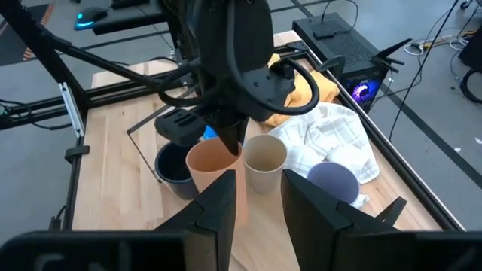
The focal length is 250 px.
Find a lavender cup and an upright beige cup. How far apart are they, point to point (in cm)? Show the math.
Lavender cup: pixel (333, 183), depth ≈ 40.1 cm
Upright beige cup: pixel (265, 159), depth ≈ 48.3 cm
Gap in the image plane ≈ 10.7 cm
Depth gap = 48.3 - 40.1 = 8.2 cm
Total distance = √(gap in the image plane² + depth gap²) = √(10.7² + 8.2²) = 13.5 cm
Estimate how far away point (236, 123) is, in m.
0.297
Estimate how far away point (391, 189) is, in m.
0.534
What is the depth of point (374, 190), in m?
0.535
